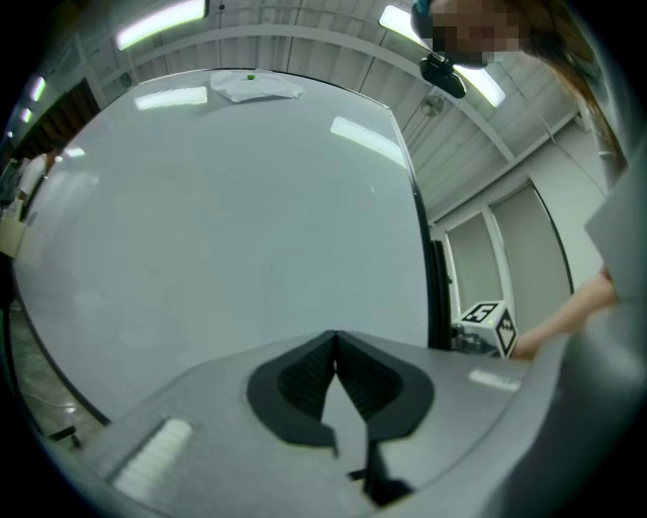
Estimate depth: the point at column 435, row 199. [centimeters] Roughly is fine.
203 cm, roughly.
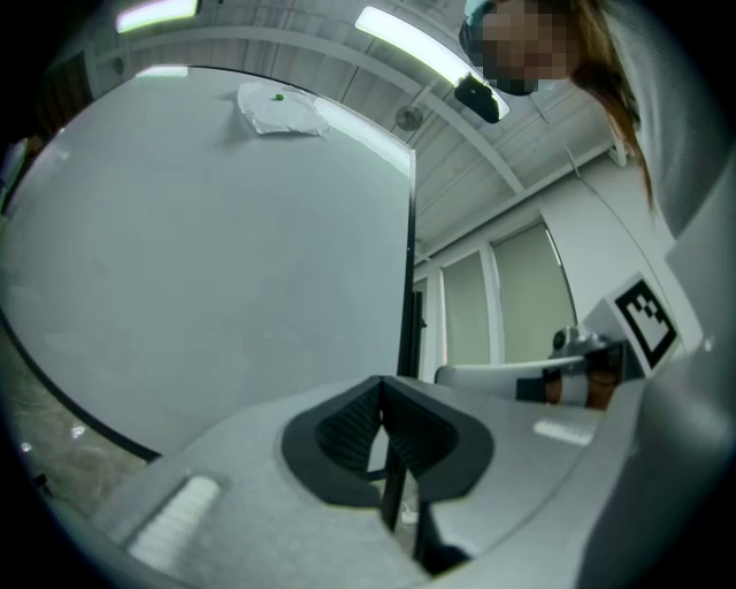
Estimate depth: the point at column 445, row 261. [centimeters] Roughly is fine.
240 cm, roughly.
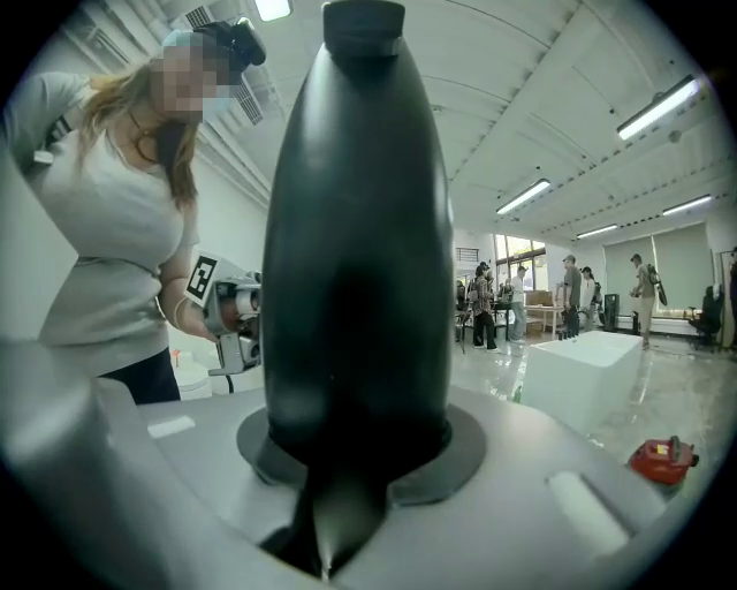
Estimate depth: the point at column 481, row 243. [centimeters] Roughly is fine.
387 cm, roughly.
